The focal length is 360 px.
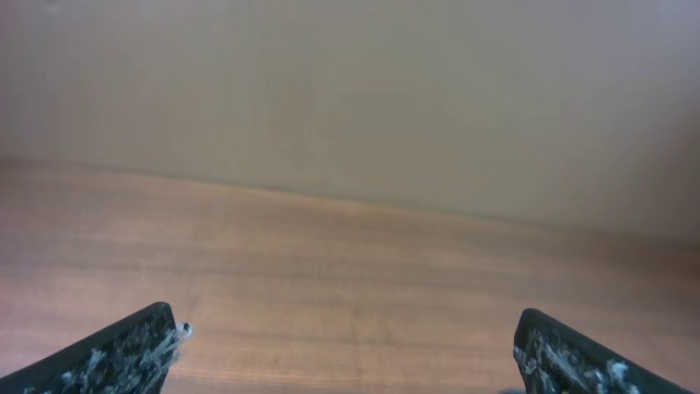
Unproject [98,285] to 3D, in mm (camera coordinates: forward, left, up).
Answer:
(354, 254, -88)

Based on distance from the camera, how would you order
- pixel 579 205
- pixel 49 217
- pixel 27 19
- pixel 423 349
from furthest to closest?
pixel 579 205 > pixel 27 19 > pixel 49 217 > pixel 423 349

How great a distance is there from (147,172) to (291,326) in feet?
1.37

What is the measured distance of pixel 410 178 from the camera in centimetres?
65.6

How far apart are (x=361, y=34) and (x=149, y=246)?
423 mm

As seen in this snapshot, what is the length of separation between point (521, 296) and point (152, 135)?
2.006ft

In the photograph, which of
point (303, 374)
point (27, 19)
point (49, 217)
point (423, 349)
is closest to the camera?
point (303, 374)

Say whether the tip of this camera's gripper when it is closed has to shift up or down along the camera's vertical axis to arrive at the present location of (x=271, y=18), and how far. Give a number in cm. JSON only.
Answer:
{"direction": "up", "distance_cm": 30.1}

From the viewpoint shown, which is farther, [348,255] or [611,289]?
[611,289]

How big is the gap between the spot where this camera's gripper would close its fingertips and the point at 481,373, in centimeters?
31.2

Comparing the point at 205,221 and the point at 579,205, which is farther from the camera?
the point at 579,205

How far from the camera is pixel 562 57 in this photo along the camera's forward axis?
1.928 ft

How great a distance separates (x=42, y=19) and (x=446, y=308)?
67.2 cm

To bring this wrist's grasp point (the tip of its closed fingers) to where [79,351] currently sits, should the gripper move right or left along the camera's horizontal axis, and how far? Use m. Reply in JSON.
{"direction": "left", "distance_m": 0.049}

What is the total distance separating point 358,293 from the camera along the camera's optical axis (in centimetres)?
41.8

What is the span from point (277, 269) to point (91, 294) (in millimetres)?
186

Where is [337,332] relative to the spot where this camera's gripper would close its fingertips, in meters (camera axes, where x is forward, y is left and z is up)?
(0.262, 0.012, -0.101)

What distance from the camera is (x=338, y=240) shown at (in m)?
0.52

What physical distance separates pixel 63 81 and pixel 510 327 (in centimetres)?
71.0

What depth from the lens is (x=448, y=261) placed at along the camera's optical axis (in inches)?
20.69

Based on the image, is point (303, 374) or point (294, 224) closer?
point (303, 374)

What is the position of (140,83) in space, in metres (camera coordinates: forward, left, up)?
(0.543, 0.324, 0.176)

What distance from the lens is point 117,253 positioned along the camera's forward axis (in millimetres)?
402

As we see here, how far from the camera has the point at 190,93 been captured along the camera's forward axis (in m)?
0.56

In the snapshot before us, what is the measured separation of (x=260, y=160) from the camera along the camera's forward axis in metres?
0.61

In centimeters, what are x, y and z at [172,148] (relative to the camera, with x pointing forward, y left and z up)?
(58.9, 29.8, 8.3)

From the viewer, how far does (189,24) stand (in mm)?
516
